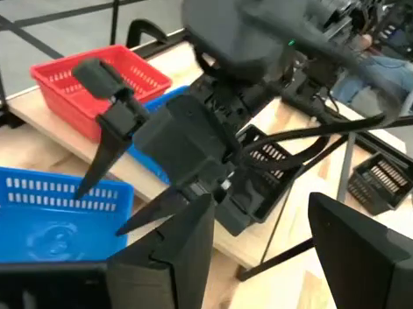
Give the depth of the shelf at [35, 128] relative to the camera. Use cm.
40.7cm
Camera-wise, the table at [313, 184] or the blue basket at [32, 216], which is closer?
the blue basket
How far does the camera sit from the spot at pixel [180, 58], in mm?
720mm
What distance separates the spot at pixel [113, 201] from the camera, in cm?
37.2cm
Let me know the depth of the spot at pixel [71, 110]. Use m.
0.377m
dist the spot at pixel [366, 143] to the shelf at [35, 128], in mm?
737mm
